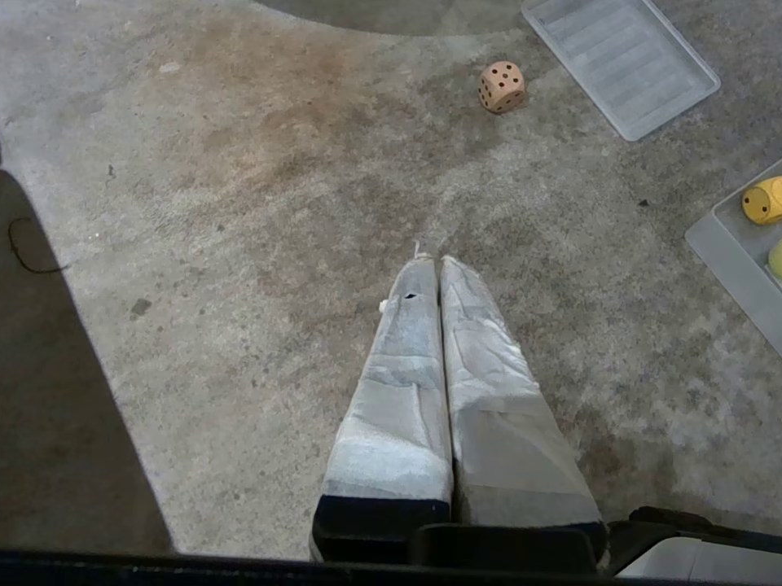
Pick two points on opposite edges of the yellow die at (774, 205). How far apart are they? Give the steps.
Real span ≈ 5.6 cm
Opposite edges: (765, 180), (780, 219)
Apparent span = √((780 - 765)² + (219 - 180)²) = 42 px
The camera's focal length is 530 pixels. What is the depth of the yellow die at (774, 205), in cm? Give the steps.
Depth = focal length · real span / apparent span = 530 · 5.6 / 42 = 70.7 cm
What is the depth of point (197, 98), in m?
0.730
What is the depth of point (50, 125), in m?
0.705
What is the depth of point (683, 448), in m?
0.659
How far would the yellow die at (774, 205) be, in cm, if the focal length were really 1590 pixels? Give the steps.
Depth = focal length · real span / apparent span = 1590 · 5.6 / 42 = 212.0 cm
